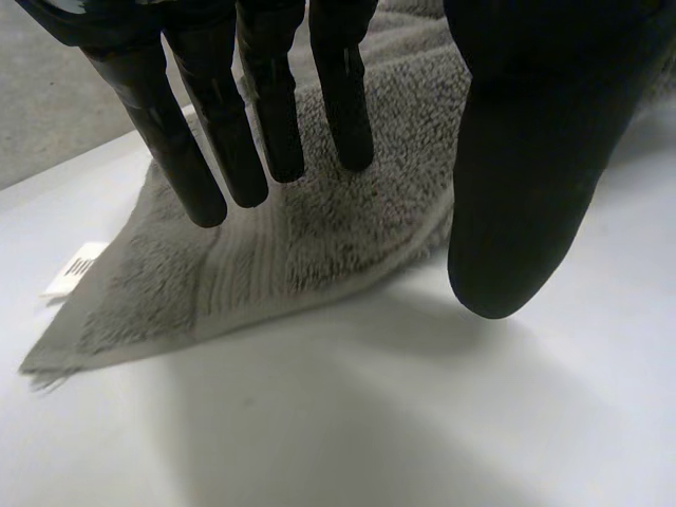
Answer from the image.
true distance the spot at (92, 86) to the spot at (30, 61)	6.7 centimeters
the spot at (97, 146) distance from the spot at (52, 157)	5.6 centimeters
camera-to-spot at (92, 86) distance	54.5 centimeters
the spot at (93, 136) camera range	56.1 centimeters
the spot at (30, 61) camera range	49.9 centimeters
the spot at (79, 76) observed depth	53.3 centimeters
